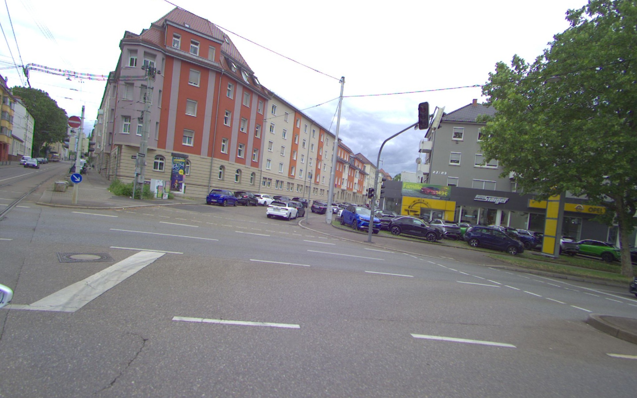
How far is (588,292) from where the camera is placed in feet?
41.3

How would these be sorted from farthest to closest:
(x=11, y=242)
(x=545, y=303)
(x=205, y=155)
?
1. (x=205, y=155)
2. (x=545, y=303)
3. (x=11, y=242)

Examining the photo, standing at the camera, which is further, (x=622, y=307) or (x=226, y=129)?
(x=226, y=129)

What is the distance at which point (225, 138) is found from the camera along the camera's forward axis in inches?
1605

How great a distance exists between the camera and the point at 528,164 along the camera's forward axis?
18275mm

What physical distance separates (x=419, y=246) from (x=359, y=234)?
3.79 metres

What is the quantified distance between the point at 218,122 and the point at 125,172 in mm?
11387

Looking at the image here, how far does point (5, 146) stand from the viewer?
2710 inches

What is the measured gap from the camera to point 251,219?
22.5 m

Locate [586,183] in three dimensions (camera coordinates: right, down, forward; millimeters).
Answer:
(15566, -1355, 19109)

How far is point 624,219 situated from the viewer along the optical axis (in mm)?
19362

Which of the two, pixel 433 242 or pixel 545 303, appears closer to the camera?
pixel 545 303

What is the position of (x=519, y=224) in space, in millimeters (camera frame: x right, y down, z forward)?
(25510, 2065, 41961)

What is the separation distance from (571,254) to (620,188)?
42.8 ft

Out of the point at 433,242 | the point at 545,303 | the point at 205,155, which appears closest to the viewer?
the point at 545,303

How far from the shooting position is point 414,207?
3488cm

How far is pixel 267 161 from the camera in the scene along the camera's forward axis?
50.1m

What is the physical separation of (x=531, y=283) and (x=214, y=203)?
25.3m

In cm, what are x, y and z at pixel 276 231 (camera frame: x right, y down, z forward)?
(-233, 119, 1742)

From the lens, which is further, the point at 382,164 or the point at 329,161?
the point at 329,161

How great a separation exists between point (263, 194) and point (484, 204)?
30.2m

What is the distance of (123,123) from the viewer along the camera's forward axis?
3407 cm

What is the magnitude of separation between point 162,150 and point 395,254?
30200mm
